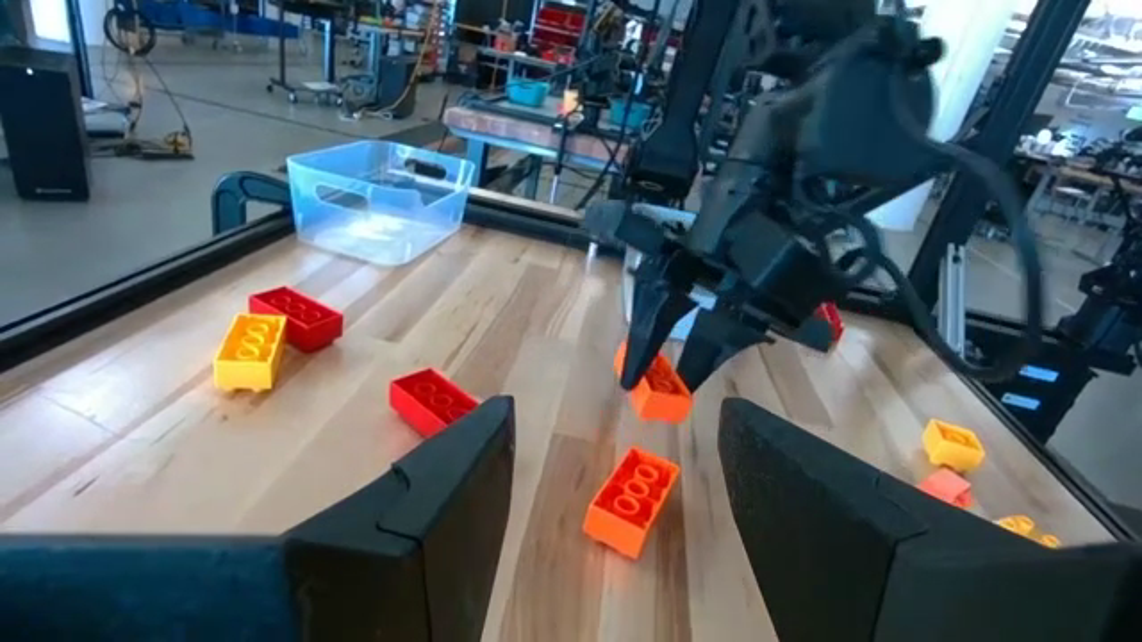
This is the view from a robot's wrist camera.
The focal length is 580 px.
- Tell me the width of the orange block at (632,496) in the real world. Answer in a sentence.
- It's about 32 mm across.
- Depth to the red block at (314,323), please. Answer in a sentence.
- It's about 418 mm away.
- Range to the orange block at (632,496)? Answer in a sentence.
- It's 318 mm away.
- How far off is the red block at (314,323) from the orange block at (632,496)? Tell me briefly.
- Around 261 mm, point to point.
